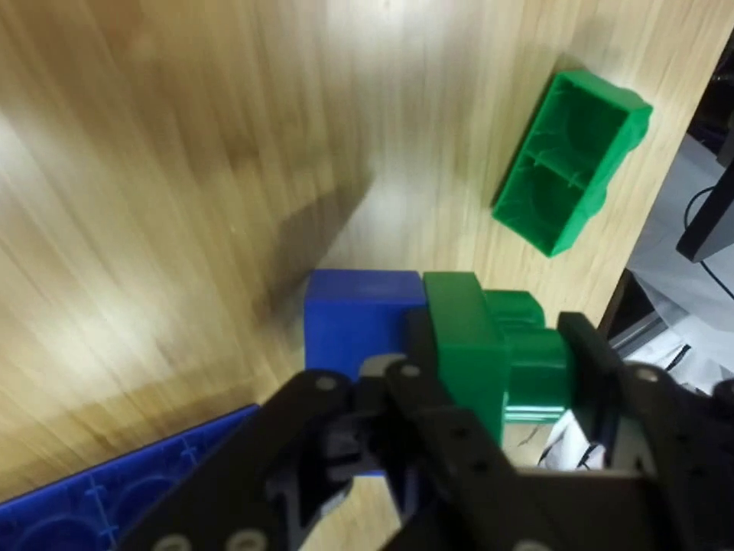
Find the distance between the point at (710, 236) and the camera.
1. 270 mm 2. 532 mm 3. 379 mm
3
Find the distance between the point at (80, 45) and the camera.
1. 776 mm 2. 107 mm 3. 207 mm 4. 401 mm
2
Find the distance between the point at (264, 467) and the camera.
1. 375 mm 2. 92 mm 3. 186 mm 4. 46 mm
2
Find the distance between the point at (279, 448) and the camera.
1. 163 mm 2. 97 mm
2
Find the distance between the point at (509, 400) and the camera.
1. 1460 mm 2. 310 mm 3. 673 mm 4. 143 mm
4
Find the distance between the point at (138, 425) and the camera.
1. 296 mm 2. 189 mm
2
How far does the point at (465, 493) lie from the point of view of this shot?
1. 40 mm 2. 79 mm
2
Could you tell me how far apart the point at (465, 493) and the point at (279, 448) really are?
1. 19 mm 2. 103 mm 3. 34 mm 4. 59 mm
3
